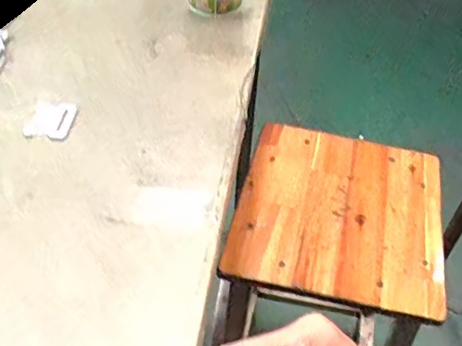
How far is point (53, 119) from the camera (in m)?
0.584
